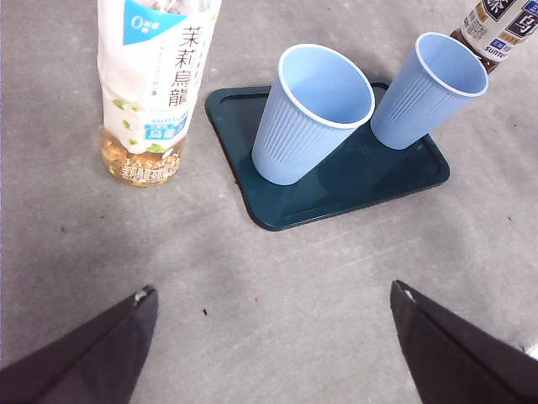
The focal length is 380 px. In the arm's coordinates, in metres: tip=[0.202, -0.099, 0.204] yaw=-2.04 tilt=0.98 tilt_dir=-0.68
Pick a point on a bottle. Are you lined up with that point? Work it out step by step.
Bottle: at (496, 25)
Where the gripper would land if lowered vertically: (200, 384)
Offset right in the picture ≈ 0.256 m
Offset up in the picture ≈ 0.334 m
Picture right, in the arm's axes = (cos(yaw), sin(yaw)) = (cos(-2.04), sin(-2.04)) = (-0.452, -0.892)
Picture up, in the arm's axes = (-sin(yaw), cos(yaw)) = (0.892, -0.452)
Move = offset right · picture right + offset up · picture up = 0.256 · (-0.452, -0.892) + 0.334 · (0.892, -0.452) = (0.182, -0.379) m
Target = tip + move = (0.202, -0.099) + (0.182, -0.379) = (0.384, -0.478) m
Distance to move = √(0.182² + (-0.379)²) = 0.420 m
Lined up (within 0.02 m)? 0.420 ≥ 0.02, so no
